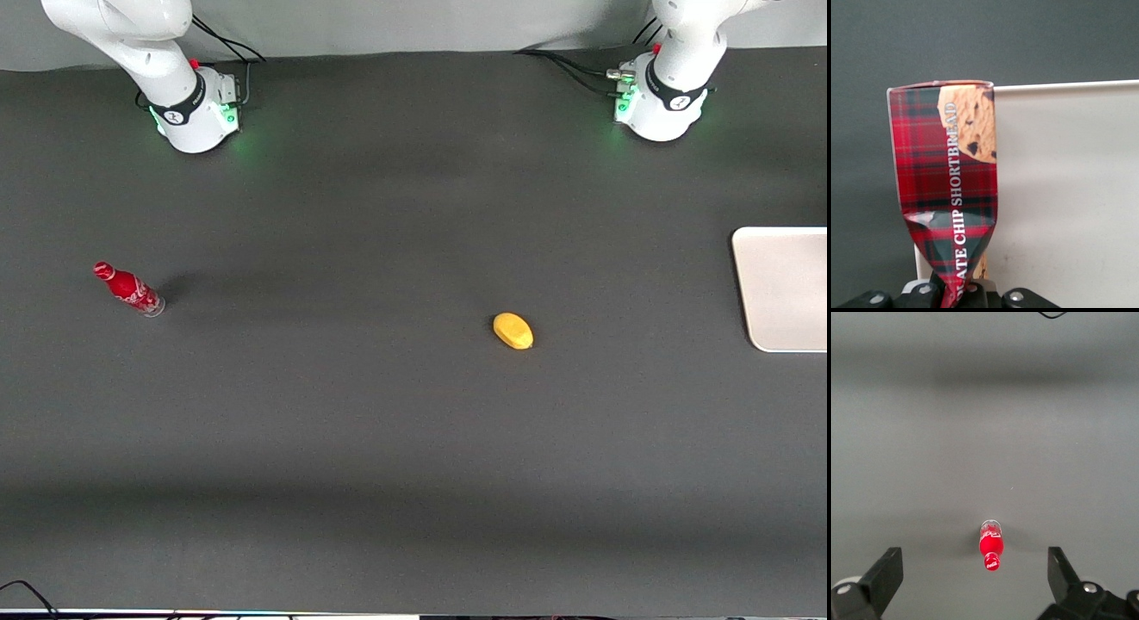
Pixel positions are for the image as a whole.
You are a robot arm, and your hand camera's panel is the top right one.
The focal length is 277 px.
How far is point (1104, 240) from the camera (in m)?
0.214
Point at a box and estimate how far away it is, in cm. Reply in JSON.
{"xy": [945, 185], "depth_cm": 10.2}
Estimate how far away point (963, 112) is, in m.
0.098
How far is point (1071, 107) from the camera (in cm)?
20.0
